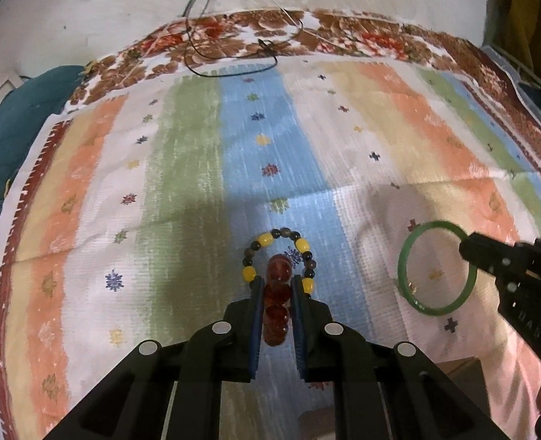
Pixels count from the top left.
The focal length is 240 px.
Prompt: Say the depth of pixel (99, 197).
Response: 27.1 centimetres

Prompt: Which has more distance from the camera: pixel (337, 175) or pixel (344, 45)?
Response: pixel (344, 45)

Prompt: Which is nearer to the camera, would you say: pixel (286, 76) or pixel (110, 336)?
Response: pixel (110, 336)

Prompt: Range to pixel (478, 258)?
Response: 11.9 centimetres

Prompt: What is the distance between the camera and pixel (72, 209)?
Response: 26.3 centimetres

